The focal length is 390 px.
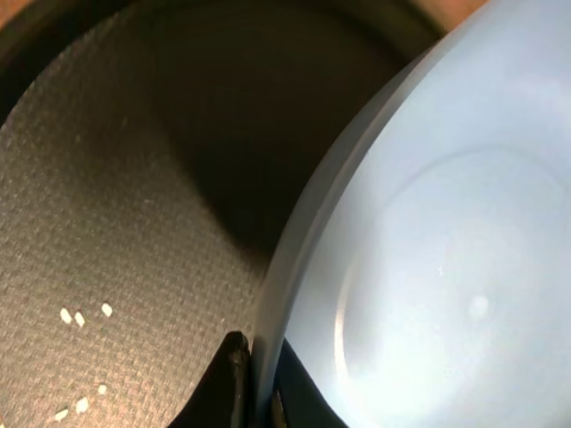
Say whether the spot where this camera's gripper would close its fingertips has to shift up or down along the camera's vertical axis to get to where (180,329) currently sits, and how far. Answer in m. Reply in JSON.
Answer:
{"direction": "down", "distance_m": 0.027}

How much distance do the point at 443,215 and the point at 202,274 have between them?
4.92 inches

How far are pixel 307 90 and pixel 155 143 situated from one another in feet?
0.313

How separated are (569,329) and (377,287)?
89mm

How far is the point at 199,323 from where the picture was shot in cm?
20.3

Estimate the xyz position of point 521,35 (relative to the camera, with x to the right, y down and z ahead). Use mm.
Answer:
(66, -50, 113)

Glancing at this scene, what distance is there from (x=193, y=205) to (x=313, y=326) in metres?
0.109

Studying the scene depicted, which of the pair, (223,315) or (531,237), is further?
(223,315)

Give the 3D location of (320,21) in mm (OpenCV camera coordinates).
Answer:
(21, -115, 232)

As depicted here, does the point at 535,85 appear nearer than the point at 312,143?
Yes

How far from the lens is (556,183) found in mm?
142

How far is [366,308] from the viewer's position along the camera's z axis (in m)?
0.124

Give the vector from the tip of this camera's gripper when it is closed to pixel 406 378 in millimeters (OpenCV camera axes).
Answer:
(49, 22, 40)

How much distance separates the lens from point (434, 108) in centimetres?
11.4

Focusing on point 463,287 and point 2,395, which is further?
point 2,395

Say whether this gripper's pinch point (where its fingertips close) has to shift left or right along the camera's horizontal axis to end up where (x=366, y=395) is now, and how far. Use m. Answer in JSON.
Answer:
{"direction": "right", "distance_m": 0.035}

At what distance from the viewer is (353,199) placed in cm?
11.3

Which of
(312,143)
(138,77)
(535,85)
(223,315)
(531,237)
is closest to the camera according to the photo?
(535,85)

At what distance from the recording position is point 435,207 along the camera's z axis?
0.127 metres

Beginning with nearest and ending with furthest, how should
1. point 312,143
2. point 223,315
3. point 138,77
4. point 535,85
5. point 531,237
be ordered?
1. point 535,85
2. point 531,237
3. point 138,77
4. point 223,315
5. point 312,143

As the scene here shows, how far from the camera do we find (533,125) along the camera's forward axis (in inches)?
5.14

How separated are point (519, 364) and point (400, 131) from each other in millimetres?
105

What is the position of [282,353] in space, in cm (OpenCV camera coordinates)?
(-0.1, 2.8, 7.8)

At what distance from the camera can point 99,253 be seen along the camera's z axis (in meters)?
0.179

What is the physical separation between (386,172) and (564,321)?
0.101 metres

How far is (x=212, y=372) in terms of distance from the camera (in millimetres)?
70

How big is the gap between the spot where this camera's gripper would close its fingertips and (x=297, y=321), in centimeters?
2.0
